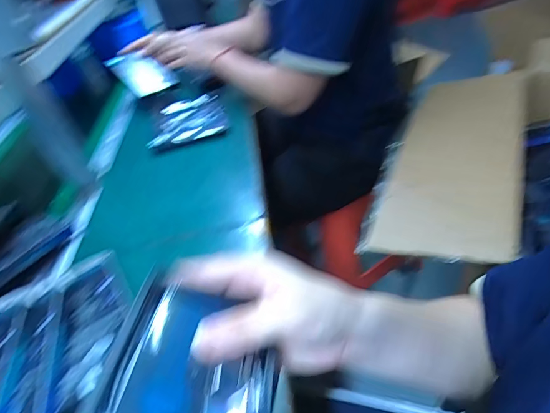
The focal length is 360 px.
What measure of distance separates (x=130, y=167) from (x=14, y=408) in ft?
1.490

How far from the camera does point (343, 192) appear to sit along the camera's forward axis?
35.88 inches

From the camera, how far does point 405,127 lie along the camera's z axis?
78.0 cm

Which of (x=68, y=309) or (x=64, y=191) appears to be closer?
(x=68, y=309)

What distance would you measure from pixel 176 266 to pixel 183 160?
47.2 centimetres

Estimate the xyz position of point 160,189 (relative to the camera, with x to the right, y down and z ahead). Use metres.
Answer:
(-0.202, -0.030, 0.640)

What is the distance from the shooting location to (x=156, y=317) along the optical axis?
8.89 inches

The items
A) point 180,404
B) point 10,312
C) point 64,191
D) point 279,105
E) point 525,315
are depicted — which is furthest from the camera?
point 279,105

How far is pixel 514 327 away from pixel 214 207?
0.420 m

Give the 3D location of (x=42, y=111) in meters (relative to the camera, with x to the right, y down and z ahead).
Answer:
(-0.385, -0.157, 0.600)

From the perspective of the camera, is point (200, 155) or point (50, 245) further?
point (200, 155)

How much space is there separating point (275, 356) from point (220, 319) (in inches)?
1.61

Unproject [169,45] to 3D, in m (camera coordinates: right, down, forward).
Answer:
(-0.252, -0.387, 0.869)

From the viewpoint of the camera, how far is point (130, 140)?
783mm

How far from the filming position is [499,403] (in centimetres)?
26.3

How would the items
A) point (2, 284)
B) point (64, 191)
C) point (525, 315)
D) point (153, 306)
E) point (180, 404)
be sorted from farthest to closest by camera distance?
point (64, 191) > point (2, 284) > point (525, 315) > point (153, 306) > point (180, 404)

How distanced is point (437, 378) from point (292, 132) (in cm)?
61.3

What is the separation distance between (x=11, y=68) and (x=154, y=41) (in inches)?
17.35

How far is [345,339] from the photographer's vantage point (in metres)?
0.244

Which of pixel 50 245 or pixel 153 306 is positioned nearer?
pixel 153 306

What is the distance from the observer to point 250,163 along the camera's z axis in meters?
0.630

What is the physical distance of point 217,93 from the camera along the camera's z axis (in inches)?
33.83

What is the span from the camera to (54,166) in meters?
0.621
